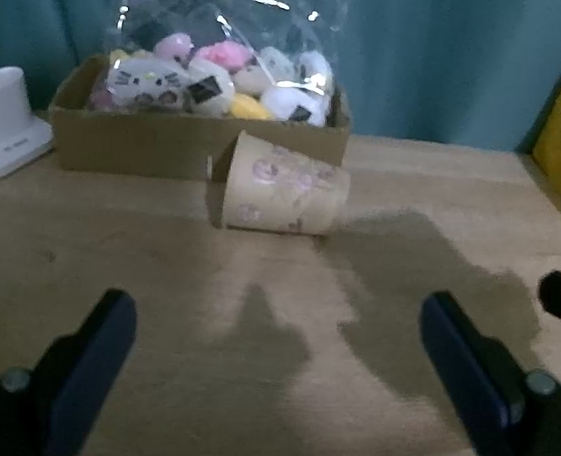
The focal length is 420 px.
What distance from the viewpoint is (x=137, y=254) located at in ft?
0.930

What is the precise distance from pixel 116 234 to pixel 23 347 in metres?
0.114

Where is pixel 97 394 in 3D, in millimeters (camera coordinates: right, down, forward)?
(-42, 39, 84)

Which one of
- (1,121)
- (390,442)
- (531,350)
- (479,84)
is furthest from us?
(479,84)

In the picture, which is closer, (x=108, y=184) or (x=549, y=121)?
(x=108, y=184)

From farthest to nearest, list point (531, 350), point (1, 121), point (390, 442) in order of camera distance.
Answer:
point (1, 121) > point (531, 350) > point (390, 442)

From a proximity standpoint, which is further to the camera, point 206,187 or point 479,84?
point 479,84

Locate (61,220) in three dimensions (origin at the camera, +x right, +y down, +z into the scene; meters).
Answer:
(-0.175, -0.003, 0.298)

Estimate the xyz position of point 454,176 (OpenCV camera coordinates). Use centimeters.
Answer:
(18.4, -5.1, 40.5)

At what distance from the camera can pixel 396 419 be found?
0.684ft

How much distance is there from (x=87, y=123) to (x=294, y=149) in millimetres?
173

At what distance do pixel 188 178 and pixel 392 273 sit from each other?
189 millimetres

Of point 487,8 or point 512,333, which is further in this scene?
point 487,8

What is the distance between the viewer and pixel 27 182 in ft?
1.077

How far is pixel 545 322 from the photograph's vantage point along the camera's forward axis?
0.863 ft

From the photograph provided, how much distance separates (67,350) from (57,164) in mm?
332

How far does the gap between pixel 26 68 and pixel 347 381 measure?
0.429 m

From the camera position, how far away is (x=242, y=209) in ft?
0.917

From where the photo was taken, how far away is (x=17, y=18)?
1.046 ft

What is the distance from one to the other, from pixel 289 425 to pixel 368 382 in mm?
54

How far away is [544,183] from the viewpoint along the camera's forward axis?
41.6 centimetres

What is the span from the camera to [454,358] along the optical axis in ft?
0.295

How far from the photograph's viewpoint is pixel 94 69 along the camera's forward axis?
14.82 inches
